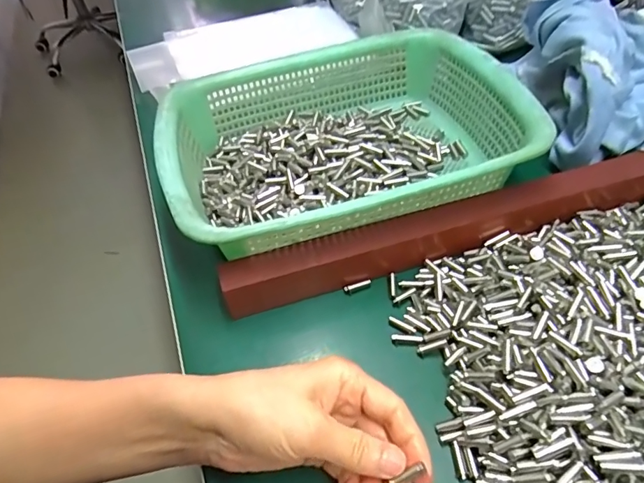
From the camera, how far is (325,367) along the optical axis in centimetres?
25.1

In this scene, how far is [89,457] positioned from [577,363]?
27.9 cm

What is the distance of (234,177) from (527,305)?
0.259 m

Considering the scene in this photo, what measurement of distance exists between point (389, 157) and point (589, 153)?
169 millimetres

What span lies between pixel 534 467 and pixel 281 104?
38.2 cm

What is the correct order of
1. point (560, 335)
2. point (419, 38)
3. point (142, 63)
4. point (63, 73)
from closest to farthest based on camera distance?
point (560, 335) → point (419, 38) → point (142, 63) → point (63, 73)

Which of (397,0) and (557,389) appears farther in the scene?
(397,0)

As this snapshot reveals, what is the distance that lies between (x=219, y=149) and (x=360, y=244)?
192mm

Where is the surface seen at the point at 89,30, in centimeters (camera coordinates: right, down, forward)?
(-116.4, -105.6, 228.9)

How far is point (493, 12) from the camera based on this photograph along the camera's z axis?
21.28 inches

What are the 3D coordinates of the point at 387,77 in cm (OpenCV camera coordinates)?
(6.9, -17.3, 48.1)

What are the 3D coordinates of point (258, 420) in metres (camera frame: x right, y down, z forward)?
(-0.031, 0.088, 0.224)

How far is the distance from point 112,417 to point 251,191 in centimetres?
21.2

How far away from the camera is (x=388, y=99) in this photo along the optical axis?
499 mm

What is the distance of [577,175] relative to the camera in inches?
14.74

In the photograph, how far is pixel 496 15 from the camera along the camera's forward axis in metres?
0.542

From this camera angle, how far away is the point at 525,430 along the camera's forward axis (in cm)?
25.0

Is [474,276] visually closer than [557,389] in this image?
No

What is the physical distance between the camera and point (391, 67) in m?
0.475

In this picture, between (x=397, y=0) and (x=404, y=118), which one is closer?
(x=404, y=118)

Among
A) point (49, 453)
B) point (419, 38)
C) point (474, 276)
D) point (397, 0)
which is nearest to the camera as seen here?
point (49, 453)

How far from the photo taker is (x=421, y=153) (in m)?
0.425

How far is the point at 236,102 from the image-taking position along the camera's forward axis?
17.99 inches
